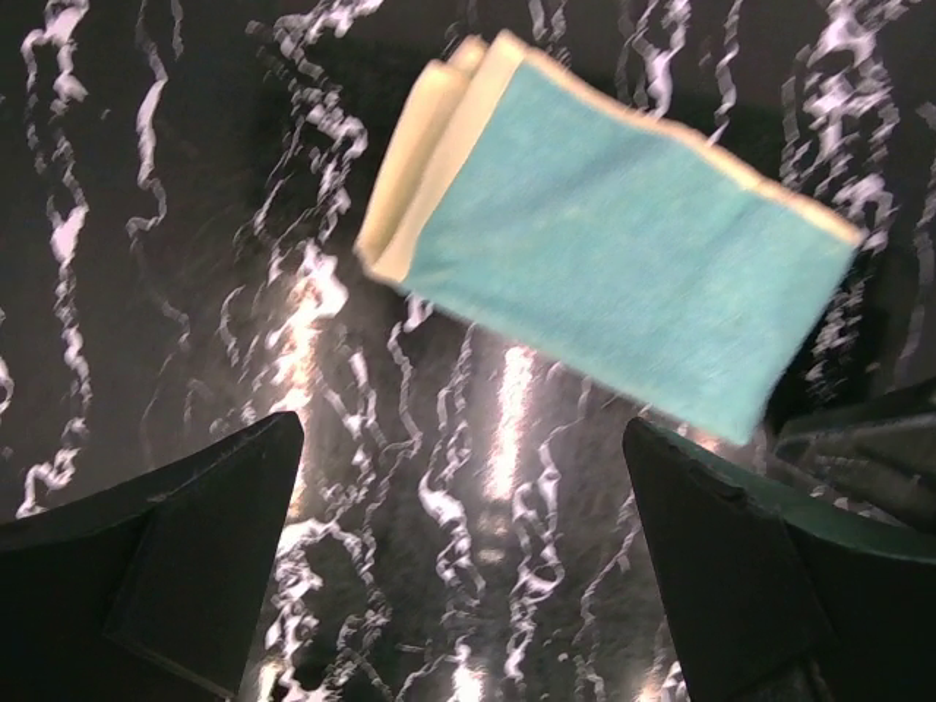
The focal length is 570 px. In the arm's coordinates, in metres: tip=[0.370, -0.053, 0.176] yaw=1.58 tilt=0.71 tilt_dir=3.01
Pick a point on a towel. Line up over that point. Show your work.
Towel: pixel (574, 223)
Going straight down, the gripper lands at: (429, 342)
Error right in the picture ≈ 0.072 m
Error up in the picture ≈ 0.063 m
Picture right, in the arm's axes = (cos(yaw), sin(yaw)) = (cos(1.58), sin(1.58)) = (-0.009, 1.000)
Picture up, in the arm's axes = (-sin(yaw), cos(yaw)) = (-1.000, -0.009)
Move = error right * picture right + error up * picture up = 0.072 * (-0.009, 1.000) + 0.063 * (-1.000, -0.009) = (-0.064, 0.071) m
Target = tip + move = (0.370, -0.053) + (-0.064, 0.071) = (0.306, 0.018) m
Distance to move = sqrt((-0.064)^2 + 0.071^2) = 0.096 m
Lined up before moving (within 0.02 m)? 0.096 >= 0.02, so no
